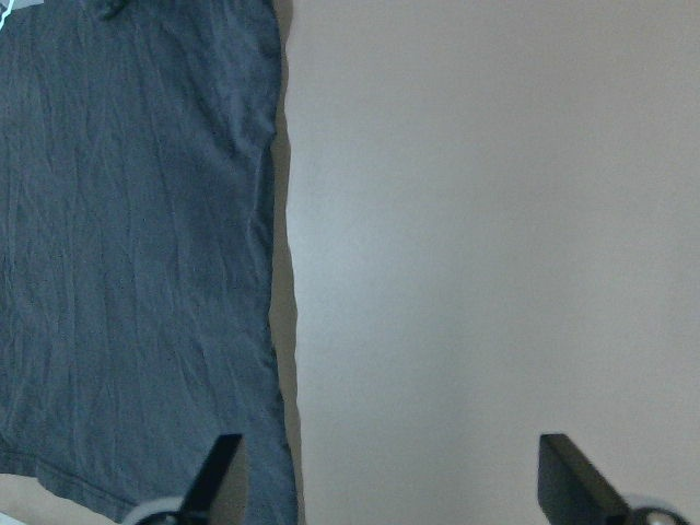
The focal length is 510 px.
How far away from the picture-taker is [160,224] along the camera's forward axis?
364mm

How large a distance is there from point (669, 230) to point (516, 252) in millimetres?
73

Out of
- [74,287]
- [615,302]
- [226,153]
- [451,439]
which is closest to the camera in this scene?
[615,302]

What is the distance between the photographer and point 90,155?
393 millimetres

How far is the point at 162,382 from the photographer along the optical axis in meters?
0.370

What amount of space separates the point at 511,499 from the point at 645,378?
9.8cm

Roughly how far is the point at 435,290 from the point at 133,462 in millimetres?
271

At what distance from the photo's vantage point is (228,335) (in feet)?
1.129

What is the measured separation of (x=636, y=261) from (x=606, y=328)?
37mm

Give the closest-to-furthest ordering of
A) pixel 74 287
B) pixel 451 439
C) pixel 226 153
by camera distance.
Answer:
pixel 451 439 → pixel 226 153 → pixel 74 287

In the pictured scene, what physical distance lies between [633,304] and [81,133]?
40.1 centimetres

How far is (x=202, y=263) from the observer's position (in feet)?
1.154

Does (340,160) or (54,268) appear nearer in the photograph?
(340,160)

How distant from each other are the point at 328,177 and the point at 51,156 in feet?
0.820

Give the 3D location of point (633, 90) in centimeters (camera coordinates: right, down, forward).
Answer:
(14.1, -8.5, 25.1)

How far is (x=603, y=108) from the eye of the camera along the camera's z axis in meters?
0.257

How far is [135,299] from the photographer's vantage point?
0.377 m

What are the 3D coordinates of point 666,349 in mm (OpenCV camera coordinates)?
(157, 44, 251)

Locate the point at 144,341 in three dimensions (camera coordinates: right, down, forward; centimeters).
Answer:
(-15.3, 6.0, 37.5)

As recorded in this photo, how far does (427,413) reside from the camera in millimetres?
299

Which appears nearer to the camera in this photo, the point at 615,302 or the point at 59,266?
the point at 615,302

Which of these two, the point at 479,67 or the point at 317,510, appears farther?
the point at 317,510

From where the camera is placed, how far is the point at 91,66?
38.8 centimetres
